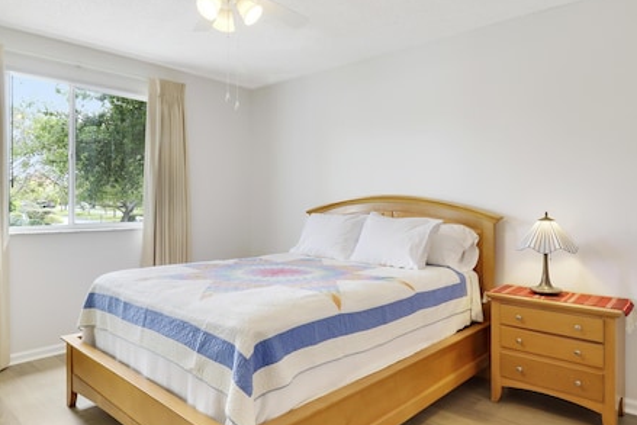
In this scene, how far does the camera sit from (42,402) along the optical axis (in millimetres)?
2687

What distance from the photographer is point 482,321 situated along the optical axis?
3.18 meters

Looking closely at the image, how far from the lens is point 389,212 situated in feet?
12.5

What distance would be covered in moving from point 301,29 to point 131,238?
242cm

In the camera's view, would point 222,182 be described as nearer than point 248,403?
No

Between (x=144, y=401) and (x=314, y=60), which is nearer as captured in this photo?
(x=144, y=401)

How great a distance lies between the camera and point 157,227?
13.5 feet

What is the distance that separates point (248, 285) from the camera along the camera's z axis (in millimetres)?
2414

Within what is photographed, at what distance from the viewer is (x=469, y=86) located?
3427mm

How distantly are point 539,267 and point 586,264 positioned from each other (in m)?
0.28

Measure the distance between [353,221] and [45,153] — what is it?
103 inches

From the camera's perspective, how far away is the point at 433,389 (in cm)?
260

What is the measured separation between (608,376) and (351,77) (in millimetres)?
3046

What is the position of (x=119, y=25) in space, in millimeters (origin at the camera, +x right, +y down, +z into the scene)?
(-1490, -1400, 3230)

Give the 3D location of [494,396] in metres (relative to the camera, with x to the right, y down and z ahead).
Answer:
(1.10, 1.16, 2.85)

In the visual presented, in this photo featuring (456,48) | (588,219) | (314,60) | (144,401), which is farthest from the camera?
(314,60)

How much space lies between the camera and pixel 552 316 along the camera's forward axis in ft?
8.64

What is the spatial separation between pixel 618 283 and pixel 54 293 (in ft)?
13.4

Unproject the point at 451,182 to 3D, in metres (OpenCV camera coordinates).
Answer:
(1.05, -0.24, 3.53)

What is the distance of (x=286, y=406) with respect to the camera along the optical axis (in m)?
1.79

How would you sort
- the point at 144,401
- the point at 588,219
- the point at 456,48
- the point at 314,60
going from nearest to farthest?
the point at 144,401, the point at 588,219, the point at 456,48, the point at 314,60

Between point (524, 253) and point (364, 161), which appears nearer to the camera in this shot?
point (524, 253)

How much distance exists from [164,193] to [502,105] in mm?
3001
